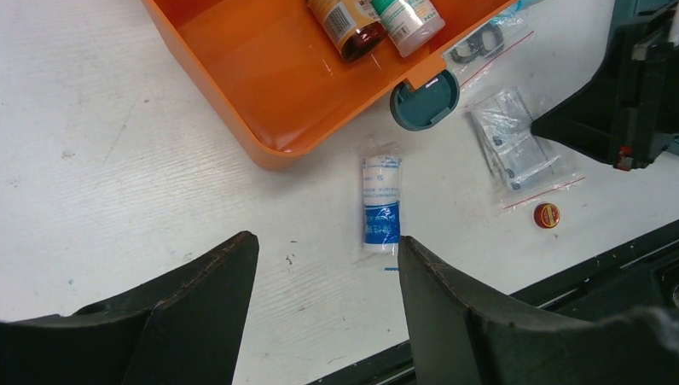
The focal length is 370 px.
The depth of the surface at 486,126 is thirty-seven centimetres.
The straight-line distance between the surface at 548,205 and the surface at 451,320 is thirty-six centimetres.
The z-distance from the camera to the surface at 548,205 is thirty-eight centimetres.
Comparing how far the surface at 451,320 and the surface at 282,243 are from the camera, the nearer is the surface at 451,320.
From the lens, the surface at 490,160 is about thirty-seven centimetres away.
